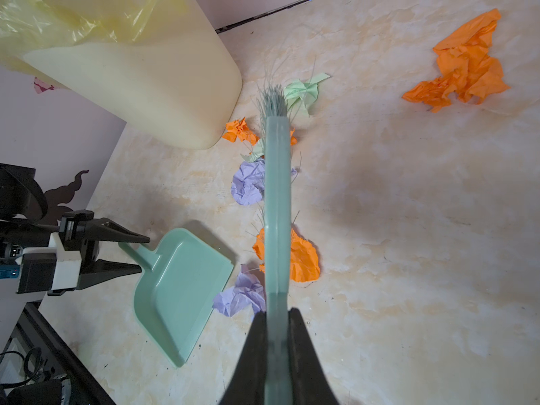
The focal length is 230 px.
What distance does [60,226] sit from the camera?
1.049 ft

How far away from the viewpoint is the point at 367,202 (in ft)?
0.846

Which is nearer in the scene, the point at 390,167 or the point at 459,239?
the point at 459,239

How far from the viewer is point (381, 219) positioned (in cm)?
24.5

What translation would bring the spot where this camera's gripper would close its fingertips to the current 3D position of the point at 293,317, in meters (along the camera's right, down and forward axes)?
(0.007, -0.006, -0.010)

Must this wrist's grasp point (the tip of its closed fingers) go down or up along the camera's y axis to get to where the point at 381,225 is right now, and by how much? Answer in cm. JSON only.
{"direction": "up", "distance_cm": 2.4}

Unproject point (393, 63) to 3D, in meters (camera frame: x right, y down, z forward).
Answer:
(0.168, -0.177, 0.295)

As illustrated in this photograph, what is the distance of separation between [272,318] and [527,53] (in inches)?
13.97

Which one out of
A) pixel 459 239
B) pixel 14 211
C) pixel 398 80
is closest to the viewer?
pixel 459 239

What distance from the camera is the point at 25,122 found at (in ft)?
1.797

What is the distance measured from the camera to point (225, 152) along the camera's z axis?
407mm

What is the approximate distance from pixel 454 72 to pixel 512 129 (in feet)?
0.253

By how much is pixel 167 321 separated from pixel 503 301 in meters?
0.390

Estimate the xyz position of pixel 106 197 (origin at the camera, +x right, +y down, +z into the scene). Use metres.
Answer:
(-0.395, -0.012, 0.563)

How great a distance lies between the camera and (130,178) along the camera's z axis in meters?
0.537

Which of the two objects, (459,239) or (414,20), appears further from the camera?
(414,20)

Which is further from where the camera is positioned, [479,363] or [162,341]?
[162,341]

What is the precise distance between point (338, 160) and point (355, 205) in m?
0.063

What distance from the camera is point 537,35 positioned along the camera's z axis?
0.223m

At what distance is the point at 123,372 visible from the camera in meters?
0.360

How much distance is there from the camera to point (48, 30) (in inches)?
8.75

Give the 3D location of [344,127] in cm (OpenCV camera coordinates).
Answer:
(10.2, -9.7, 30.3)

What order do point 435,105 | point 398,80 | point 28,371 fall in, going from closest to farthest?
point 435,105, point 398,80, point 28,371

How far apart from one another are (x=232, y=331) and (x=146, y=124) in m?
0.332

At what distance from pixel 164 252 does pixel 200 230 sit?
66mm

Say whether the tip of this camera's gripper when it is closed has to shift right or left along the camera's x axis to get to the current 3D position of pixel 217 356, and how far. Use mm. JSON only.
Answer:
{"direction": "left", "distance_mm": 66}

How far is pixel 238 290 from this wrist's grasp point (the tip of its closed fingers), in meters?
0.172
